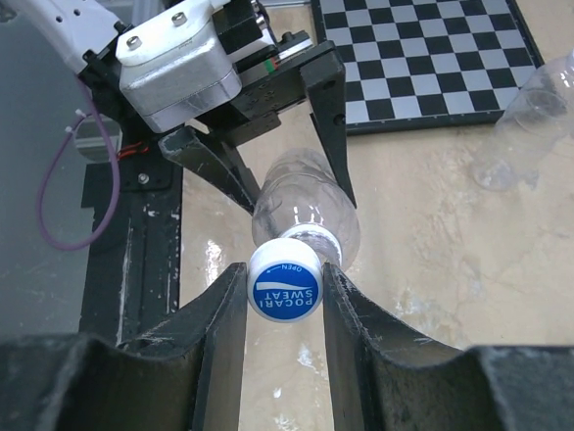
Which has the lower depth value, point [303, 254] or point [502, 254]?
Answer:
point [303, 254]
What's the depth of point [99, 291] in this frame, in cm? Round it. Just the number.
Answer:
45
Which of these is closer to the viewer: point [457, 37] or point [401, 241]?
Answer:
point [401, 241]
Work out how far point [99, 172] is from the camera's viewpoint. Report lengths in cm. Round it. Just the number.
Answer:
51
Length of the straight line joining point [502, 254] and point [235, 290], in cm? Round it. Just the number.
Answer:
44
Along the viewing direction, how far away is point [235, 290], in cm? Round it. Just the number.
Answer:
11
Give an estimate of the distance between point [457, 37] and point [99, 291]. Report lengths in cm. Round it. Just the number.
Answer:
60
